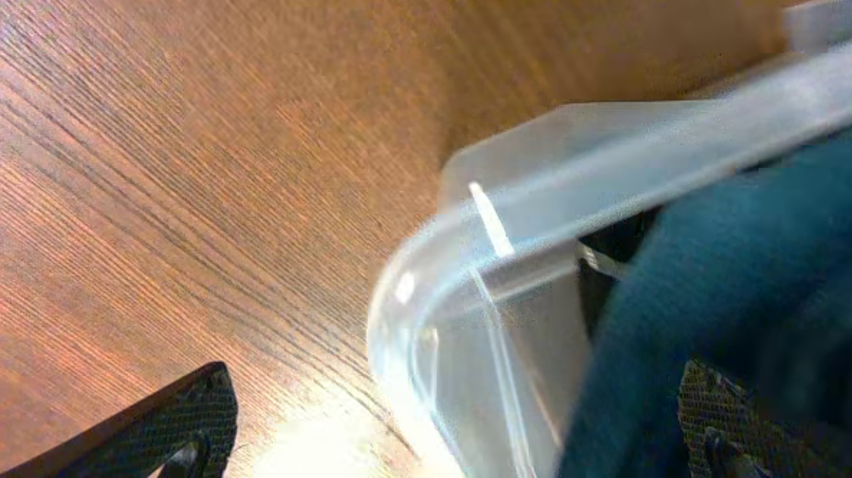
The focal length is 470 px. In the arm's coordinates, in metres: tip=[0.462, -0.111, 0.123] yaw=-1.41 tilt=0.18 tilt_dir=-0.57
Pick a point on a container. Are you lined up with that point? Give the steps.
Container: at (480, 349)
Spot straight below the gripper: (424, 203)
Error right in the image ≈ 0.027 m
Error up in the image ≈ -0.080 m
Image right, in the arm's axes = (cos(yaw), sin(yaw)) = (cos(-1.41), sin(-1.41)) = (0.160, -0.987)
Image up, in the arm's axes = (-sin(yaw), cos(yaw)) = (0.987, 0.160)
Move = error right × image right + error up × image up = 0.027 × (0.160, -0.987) + (-0.080) × (0.987, 0.160) = (-0.075, -0.039) m
Goal = tip + move = (0.462, -0.111) + (-0.075, -0.039) = (0.387, -0.150) m
Distance to move = √((-0.075)² + (-0.039)²) = 0.085 m
Lined up (within 0.02 m)? 0.085 ≥ 0.02, so no
